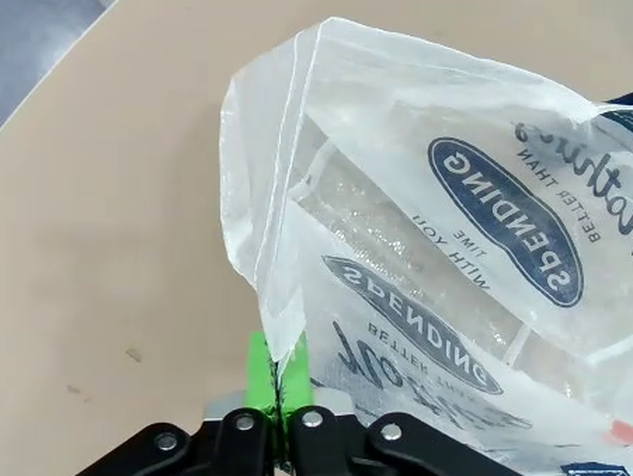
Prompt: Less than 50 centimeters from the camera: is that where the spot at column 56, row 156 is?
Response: yep

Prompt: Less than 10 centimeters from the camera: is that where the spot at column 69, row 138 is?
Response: nope

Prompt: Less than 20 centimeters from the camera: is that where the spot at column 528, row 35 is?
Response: nope

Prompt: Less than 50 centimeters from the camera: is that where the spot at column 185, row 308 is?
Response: yep

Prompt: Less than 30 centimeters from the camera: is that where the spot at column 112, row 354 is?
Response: nope

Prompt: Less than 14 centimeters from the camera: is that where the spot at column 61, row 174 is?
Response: nope

